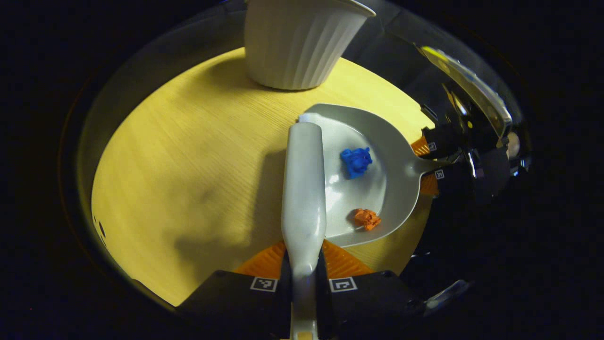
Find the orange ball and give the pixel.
x=367, y=218
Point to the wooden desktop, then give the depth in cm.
x=189, y=165, 15.7 cm
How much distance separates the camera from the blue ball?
17.2 cm
